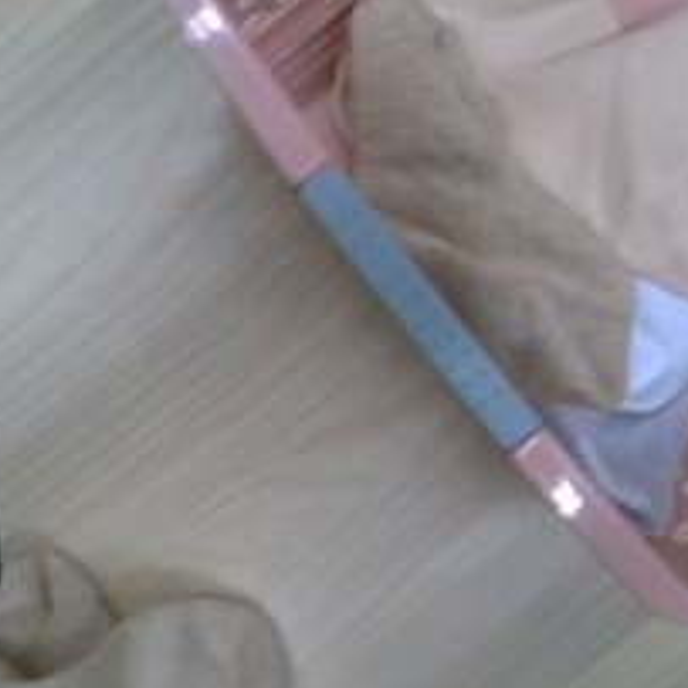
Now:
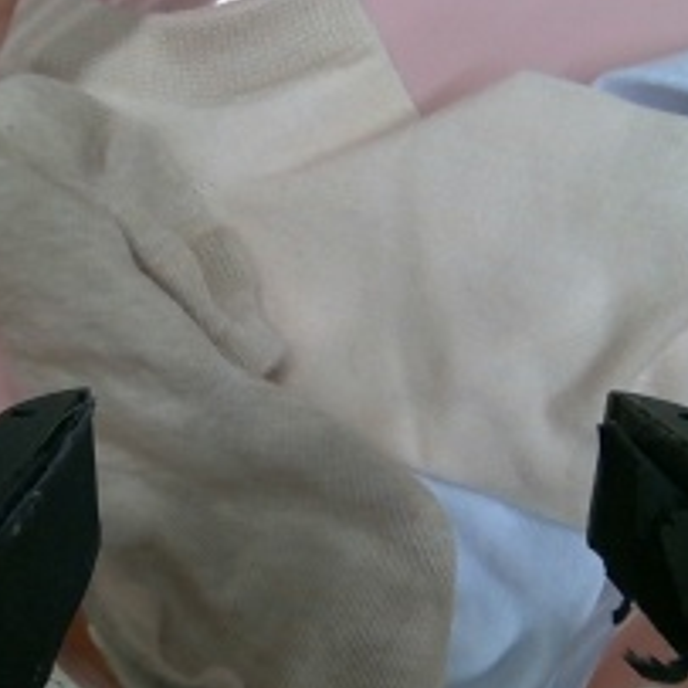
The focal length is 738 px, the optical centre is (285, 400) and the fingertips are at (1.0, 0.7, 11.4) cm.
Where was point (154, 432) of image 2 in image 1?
[455, 208]
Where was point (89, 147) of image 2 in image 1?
[435, 33]
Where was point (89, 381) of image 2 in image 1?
[414, 177]
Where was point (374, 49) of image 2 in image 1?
out of view
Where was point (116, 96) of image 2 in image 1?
[440, 8]
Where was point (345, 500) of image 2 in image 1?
[569, 257]
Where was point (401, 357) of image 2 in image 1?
[601, 185]
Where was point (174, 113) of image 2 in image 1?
[470, 22]
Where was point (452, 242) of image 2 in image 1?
[643, 109]
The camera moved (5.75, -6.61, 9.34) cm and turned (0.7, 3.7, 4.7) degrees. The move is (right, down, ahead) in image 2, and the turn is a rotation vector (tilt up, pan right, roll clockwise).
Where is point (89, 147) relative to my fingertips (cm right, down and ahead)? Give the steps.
Same point in image 1: (435, 33)
Lens distortion: small
With the camera's turn undone = (435, 33) rotated by (-0.7, -3.7, -4.7) degrees = (356, 39)
Parallax in x = 356 − 89 = 267 px
Pixels from centre = 356 − 285 = 71 px
Depth = (focal length × move right − pixels from centre × move ahead) ÷ parallax = (738 × 5.75 − 71 × 9.34) ÷ 267 = (4243.5 − 663.14) ÷ 267 = 3580.36 ÷ 267 = 13.4 cm
Right of the camera = (x − centre x) × depth ÷ focal length = (89 − 285) × 13.4 ÷ 738 = -3.6 cm
Down from the camera = (y − centre y) × depth ÷ focal length = (147 − 400) × 13.4 ÷ 738 = -4.6 cm
Offset = (right, down, depth) − fingertips = (-3.6, -4.6, 13.4) − (1.0, 0.7, 11.4) = (-4.6, -5.3, 2.0) cm
Is that point where the fingertips would close? no
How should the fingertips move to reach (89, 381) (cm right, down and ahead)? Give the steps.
Same point in image 1: (414, 177)
Lens distortion: small
With the camera's turn undone = (414, 177) rotated by (-0.7, -3.7, -4.7) degrees = (347, 181)
Parallax in x = 347 − 89 = 258 px
Pixels from centre = 347 − 285 = 62 px
Depth = (focal length × move right − pixels from centre × move ahead) ÷ parallax = (738 × 5.75 − 62 × 9.34) ÷ 258 = (4243.5 − 579.08) ÷ 258 = 3664.42 ÷ 258 = 14.2 cm
Right of the camera = (x − centre x) × depth ÷ focal length = (89 − 285) × 14.2 ÷ 738 = -3.8 cm
Down from the camera = (y − centre y) × depth ÷ focal length = (381 − 400) × 14.2 ÷ 738 = -0.4 cm
Offset = (right, down, depth) − fingertips = (-3.8, -0.4, 14.2) − (1.0, 0.7, 11.4) = (-4.8, -1.1, 2.8) cm
Is that point where the fingertips would close? no
